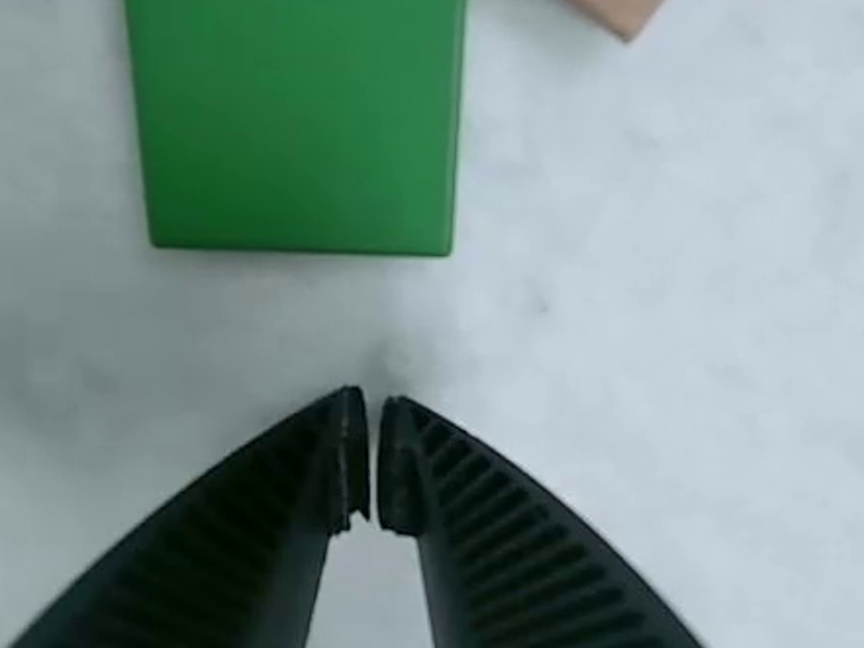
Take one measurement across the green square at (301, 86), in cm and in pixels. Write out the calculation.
Real size ≈ 3.6 cm
Edges: (135, 82), (458, 91)
Size in pixels = √((458 − 135)² + (91 − 82)²) = 323 px
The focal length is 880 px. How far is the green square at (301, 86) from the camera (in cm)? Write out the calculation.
Depth = focal length × real size / size in pixels = 880 × 3.6 / 323 = 9.8 cm
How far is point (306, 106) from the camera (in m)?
0.10
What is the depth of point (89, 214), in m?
0.11
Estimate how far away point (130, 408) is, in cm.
12.1
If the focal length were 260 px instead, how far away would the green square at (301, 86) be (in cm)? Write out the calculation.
Depth = focal length × real size / size in pixels = 260 × 3.6 / 323 = 2.9 cm
